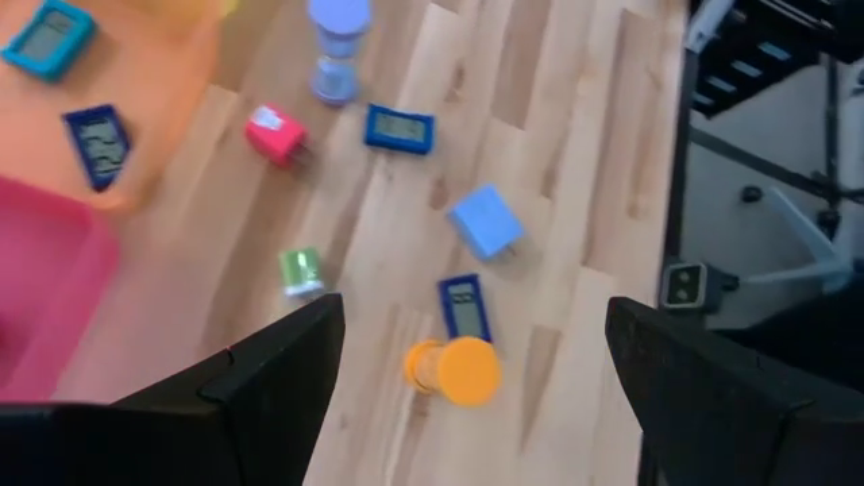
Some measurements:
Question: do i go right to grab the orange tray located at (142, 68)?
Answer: no

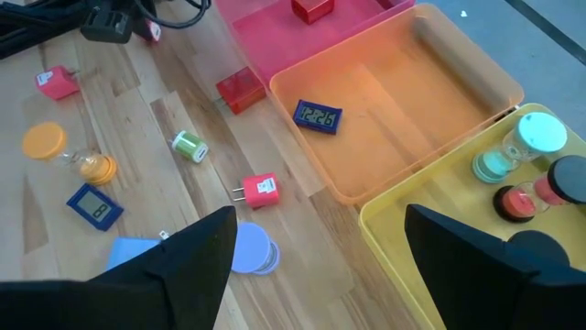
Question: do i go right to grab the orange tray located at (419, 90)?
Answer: yes

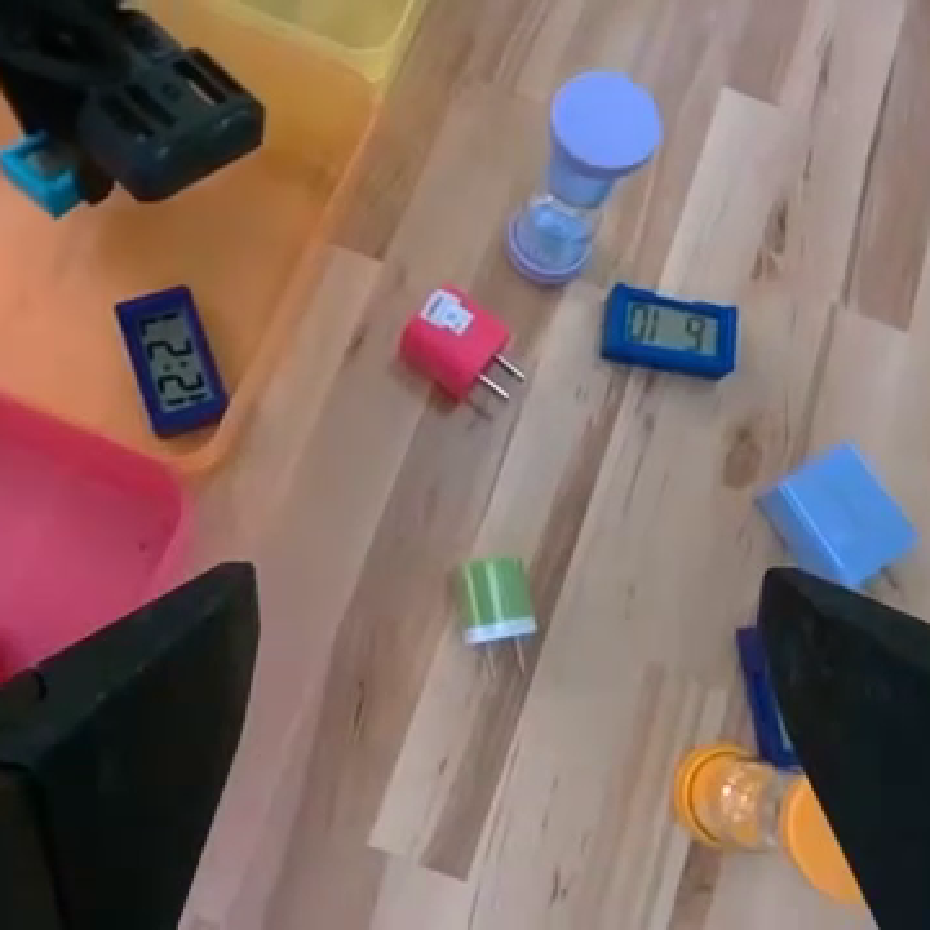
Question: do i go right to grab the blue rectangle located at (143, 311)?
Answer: no

